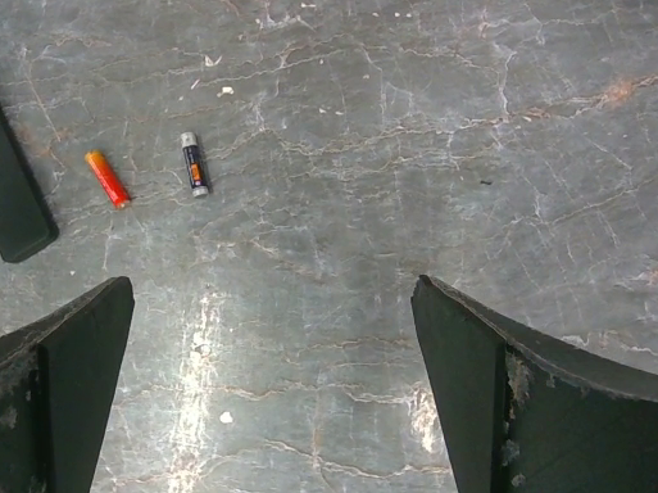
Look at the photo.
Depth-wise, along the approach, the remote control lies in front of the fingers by 5.7 inches.
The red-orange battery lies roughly 8.7 inches from the fingertips.
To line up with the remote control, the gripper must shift left.
